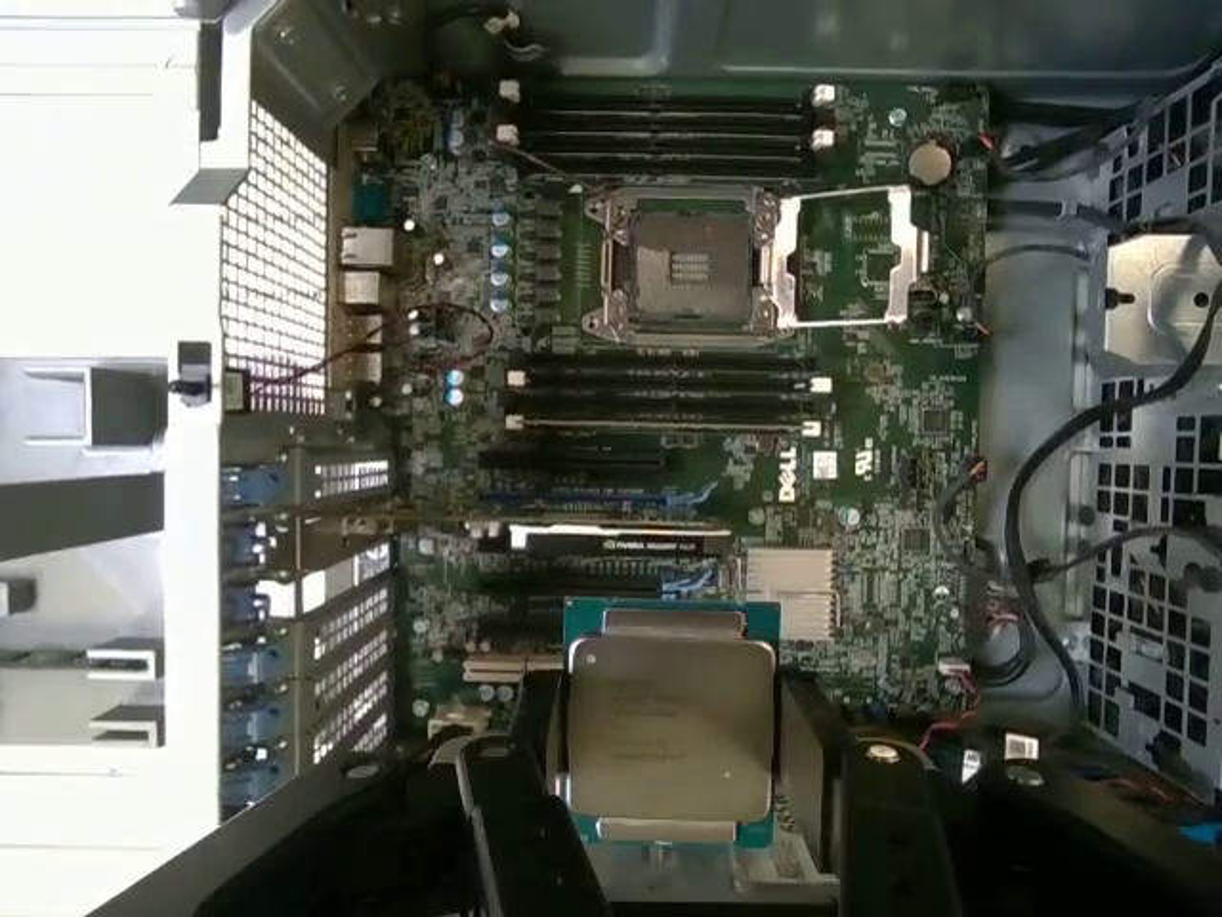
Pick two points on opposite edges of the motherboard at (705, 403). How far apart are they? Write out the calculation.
Physical size: about 29.5 cm
Edge pixels: (376, 407), (975, 400)
Size in pixels = sqrt((975 - 376)^2 + (407 - 400)^2) = 599 px
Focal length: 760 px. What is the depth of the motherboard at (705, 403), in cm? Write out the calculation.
Distance from the camera = focal length * physical size / size in pixels = 760 * 29.5 / 599 = 37.4 cm
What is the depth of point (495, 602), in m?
0.375
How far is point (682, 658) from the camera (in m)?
0.157
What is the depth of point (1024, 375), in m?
0.382
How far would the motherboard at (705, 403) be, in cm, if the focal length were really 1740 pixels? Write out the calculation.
Distance from the camera = focal length * physical size / size in pixels = 1740 * 29.5 / 599 = 85.7 cm
